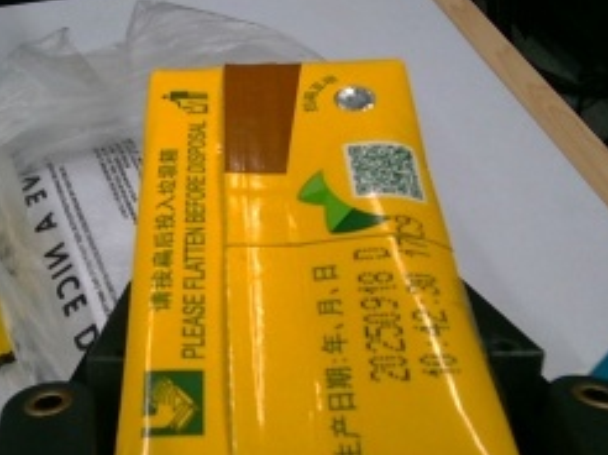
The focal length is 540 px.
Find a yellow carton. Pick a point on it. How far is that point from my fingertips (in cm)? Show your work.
Where the fingertips would meet: at (289, 299), depth ≈ 11.2 cm
Yellow carton: at (315, 443), depth ≈ 6.5 cm
Ahead = object depth - fingertip depth = 6.5 - 11.2 = -4.7 cm
Right of the fingertips ≈ -0.1 cm
Down from the fingertips ≈ 1.5 cm
Distance = √(ahead² + right² + down²) = √((-4.7)² + (-0.1)² + 1.5²) = 4.9 cm
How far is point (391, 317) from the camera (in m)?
0.072
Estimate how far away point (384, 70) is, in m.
0.095
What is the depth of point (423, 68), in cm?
44.6
